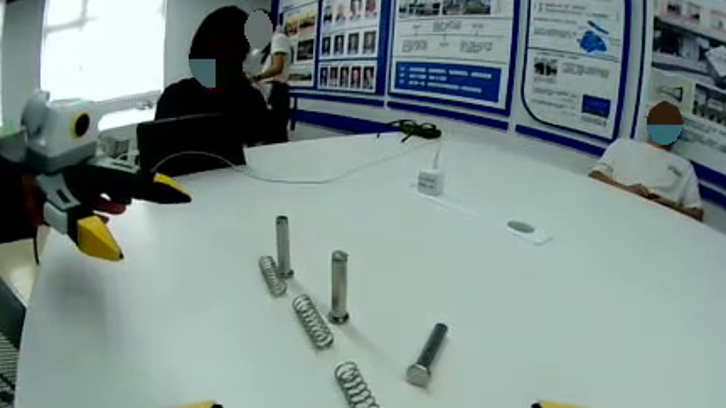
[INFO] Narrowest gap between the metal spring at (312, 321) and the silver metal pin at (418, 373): 61 millimetres
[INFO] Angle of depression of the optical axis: 20°
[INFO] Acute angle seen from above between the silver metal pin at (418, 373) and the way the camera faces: 22°
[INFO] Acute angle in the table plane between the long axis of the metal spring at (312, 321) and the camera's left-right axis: 61°
